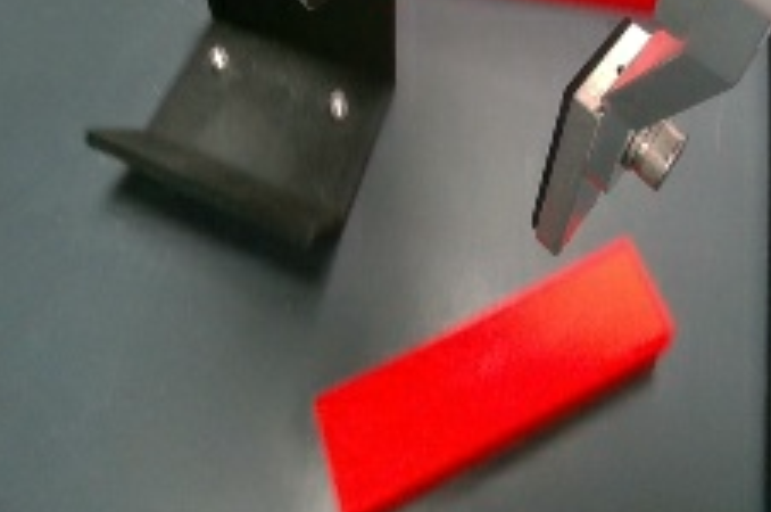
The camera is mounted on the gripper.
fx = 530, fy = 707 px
Q: Could you tell me how long the slender bright red arch bar at 394,431 is in the real world in inches? Roughly is fine. Format: JSON
A: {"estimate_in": 6}
